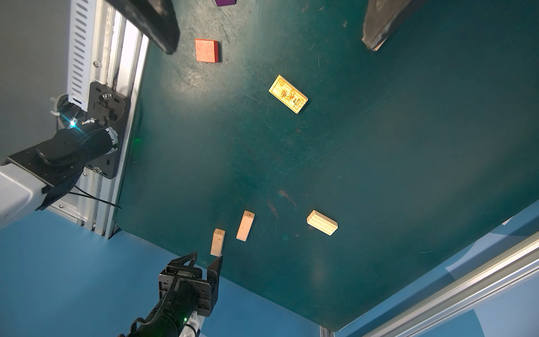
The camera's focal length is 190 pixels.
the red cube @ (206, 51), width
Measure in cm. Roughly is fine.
4 cm

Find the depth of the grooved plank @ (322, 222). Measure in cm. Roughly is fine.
40 cm

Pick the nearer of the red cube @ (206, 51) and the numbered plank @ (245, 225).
The red cube

